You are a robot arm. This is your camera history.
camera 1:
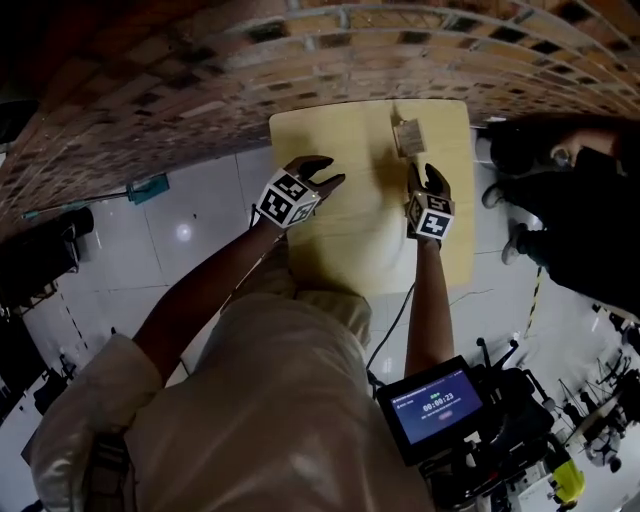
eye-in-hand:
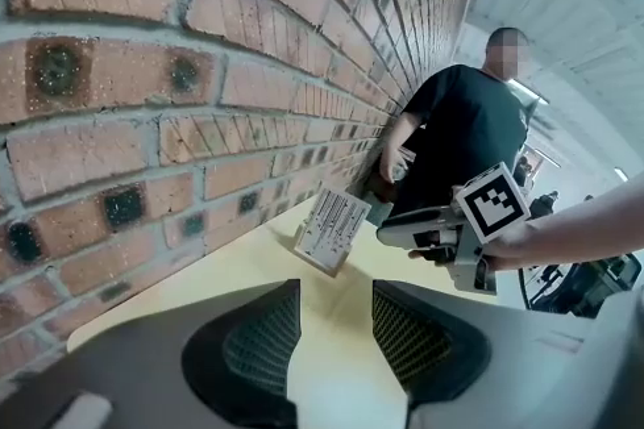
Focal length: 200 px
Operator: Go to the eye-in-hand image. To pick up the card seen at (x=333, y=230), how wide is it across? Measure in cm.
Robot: 9.2
